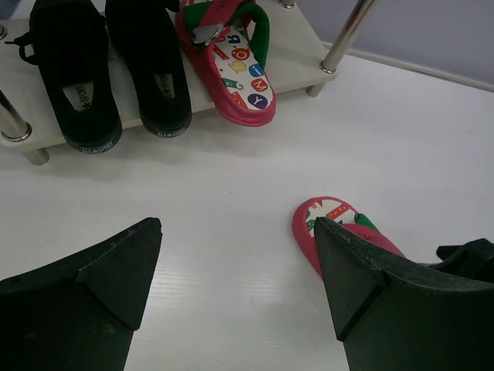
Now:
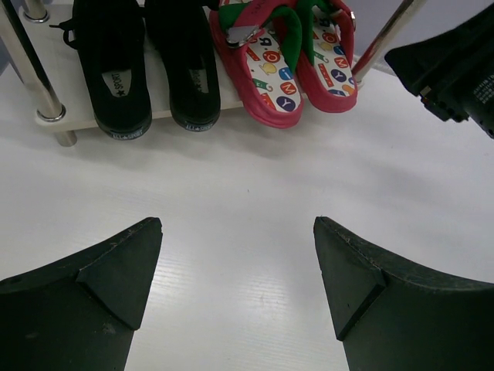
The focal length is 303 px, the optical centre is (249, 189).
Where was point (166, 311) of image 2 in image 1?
[155, 323]
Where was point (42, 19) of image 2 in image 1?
[0, 36]
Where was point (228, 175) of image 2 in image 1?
[208, 178]
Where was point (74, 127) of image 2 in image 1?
[43, 144]
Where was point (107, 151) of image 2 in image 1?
[81, 165]
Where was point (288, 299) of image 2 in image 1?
[279, 297]
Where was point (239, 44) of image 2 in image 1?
[205, 44]
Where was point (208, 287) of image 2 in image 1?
[197, 293]
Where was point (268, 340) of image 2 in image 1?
[263, 341]
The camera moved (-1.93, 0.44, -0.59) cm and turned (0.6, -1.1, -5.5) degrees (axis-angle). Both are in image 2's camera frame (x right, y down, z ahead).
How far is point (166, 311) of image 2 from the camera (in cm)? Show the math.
Match in image 1: (155, 323)
Lens distortion: small
Without the rotation = (155, 323) rotated by (-0.6, 1.1, 5.5) degrees = (148, 317)
Shift in x = 148 - 166 = -18 px
Pixels from centre = 148 - 249 = -101 px
Depth = (focal length * move right - pixels from centre * move ahead) / shift = (303 * (-1.93) - (-101) * (-0.59)) / (-18) = (-584.79 - 59.59) / (-18) = -644.38 / (-18) = 35.8 cm
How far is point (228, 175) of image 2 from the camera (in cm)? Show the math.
Match in image 1: (208, 178)
Lens distortion: small
Without the rotation = (208, 178) rotated by (-0.6, 1.1, 5.5) degrees = (215, 178)
Shift in x = 215 - 228 = -13 px
Pixels from centre = 215 - 249 = -34 px
Depth = (focal length * move right - pixels from centre * move ahead) / shift = (303 * (-1.93) - (-34) * (-0.59)) / (-13) = (-584.79 - 20.06) / (-13) = -604.85 / (-13) = 46.5 cm
